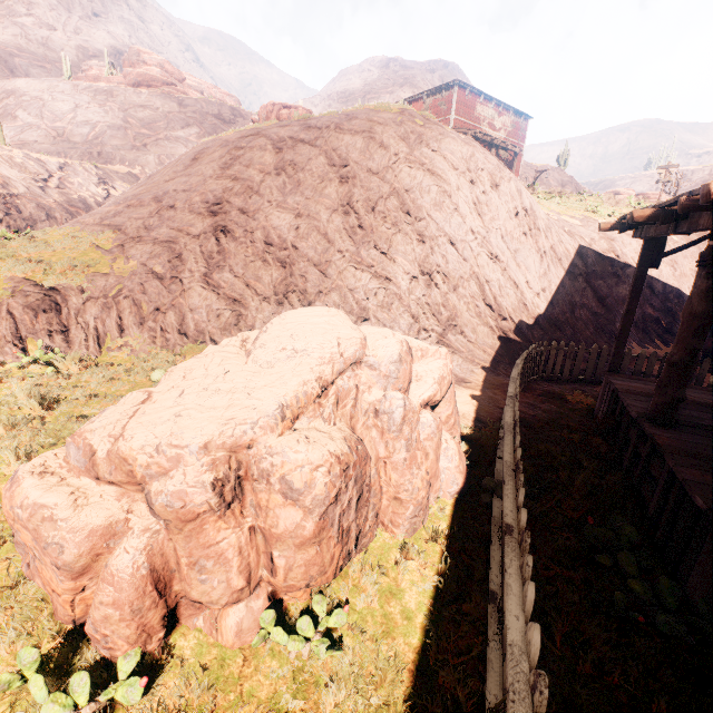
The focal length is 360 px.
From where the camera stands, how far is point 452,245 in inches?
438

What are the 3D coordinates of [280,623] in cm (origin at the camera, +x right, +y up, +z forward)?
(-61, -214, 286)

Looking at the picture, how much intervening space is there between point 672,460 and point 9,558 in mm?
6694

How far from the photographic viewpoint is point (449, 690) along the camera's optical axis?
2535 millimetres

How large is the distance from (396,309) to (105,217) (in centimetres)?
1150

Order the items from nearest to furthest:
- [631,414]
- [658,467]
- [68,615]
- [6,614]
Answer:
[68,615] → [6,614] → [658,467] → [631,414]

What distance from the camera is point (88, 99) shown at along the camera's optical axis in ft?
139

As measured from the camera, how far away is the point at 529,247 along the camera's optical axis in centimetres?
1191

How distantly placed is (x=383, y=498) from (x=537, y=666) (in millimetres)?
1774

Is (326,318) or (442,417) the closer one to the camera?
(326,318)

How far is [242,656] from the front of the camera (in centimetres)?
266

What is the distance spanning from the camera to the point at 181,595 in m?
2.71

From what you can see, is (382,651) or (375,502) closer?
(382,651)

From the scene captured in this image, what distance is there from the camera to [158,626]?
2.55 metres

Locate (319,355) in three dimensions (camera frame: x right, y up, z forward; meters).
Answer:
(-0.39, 0.01, 3.71)

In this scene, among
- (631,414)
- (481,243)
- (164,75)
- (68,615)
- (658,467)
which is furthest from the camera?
(164,75)

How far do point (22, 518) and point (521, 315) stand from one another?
11.5m

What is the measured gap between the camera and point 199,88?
52.5 m

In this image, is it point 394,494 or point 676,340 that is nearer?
point 394,494

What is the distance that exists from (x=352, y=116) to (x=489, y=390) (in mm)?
11802

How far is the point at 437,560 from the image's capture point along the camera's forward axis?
3574 mm

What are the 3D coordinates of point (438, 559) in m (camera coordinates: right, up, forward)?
(0.82, -2.05, 3.59)

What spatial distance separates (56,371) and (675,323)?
18.9 meters
